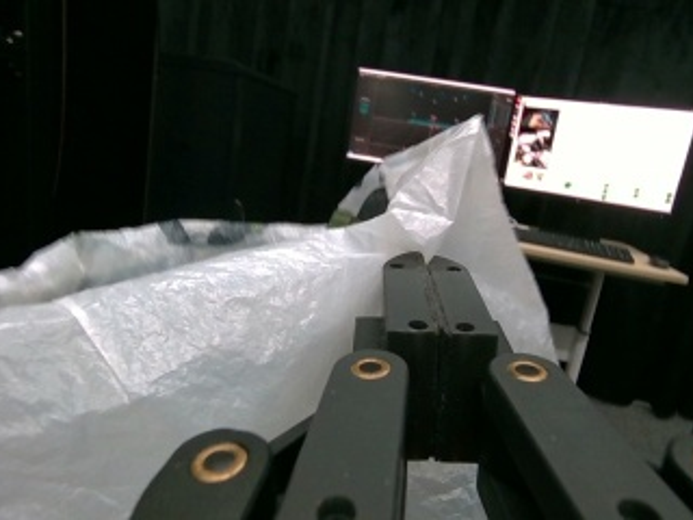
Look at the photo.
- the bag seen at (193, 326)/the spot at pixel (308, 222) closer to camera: the bag seen at (193, 326)
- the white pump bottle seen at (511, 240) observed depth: not in view
